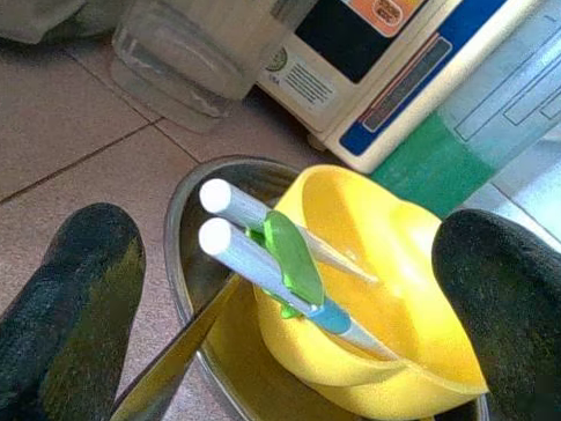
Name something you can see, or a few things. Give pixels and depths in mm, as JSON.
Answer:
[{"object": "green clip", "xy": [295, 259], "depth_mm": 108}]

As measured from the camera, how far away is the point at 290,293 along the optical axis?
0.342ft

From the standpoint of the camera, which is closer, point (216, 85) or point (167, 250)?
point (167, 250)

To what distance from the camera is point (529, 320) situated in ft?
0.25

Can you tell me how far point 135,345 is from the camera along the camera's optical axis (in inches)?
6.09

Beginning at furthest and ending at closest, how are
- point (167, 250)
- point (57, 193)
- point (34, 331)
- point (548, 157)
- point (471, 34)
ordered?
1. point (548, 157)
2. point (471, 34)
3. point (57, 193)
4. point (167, 250)
5. point (34, 331)

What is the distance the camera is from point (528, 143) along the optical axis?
286mm

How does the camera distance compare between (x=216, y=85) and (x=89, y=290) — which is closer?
(x=89, y=290)

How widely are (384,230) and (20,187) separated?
16.2cm

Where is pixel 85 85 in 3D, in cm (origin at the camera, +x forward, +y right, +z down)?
(23.5, -10.0, -6.4)

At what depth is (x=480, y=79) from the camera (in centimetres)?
27.6

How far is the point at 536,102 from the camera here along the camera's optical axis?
10.50 inches

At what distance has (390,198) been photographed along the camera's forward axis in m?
0.23

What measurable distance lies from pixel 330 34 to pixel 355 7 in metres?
0.02

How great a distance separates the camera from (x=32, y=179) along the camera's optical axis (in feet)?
0.58

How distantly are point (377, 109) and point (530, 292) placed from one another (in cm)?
23.5

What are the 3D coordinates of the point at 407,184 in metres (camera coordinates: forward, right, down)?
(0.311, 0.083, -0.017)

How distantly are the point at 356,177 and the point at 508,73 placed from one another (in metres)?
0.12
